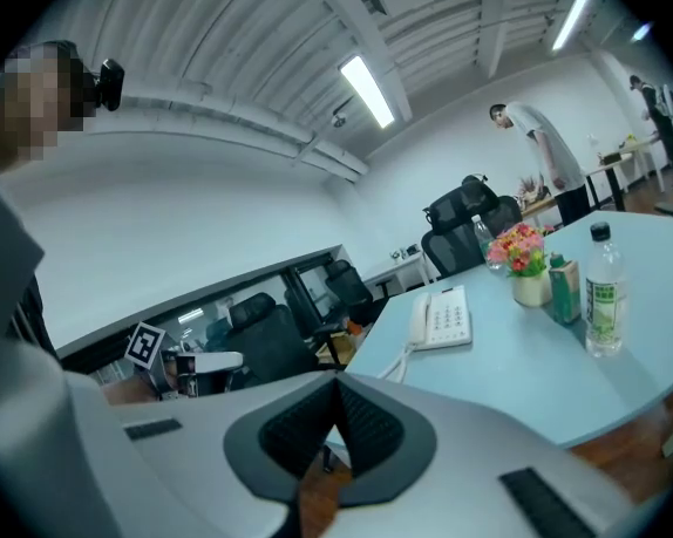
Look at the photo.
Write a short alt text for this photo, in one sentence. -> A gripper's wide-angle view of an office with a phone, flowers and bottles on a light blue table.
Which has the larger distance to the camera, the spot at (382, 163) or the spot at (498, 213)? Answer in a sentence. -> As for the spot at (382, 163) and the spot at (498, 213), the farther away is the spot at (382, 163).
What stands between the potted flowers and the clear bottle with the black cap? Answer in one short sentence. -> A small green container stands between them.
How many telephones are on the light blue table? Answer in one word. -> One
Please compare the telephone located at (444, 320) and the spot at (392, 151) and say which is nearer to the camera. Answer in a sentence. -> Of the telephone located at (444, 320) and the spot at (392, 151), the camera is closer to the telephone located at (444, 320).
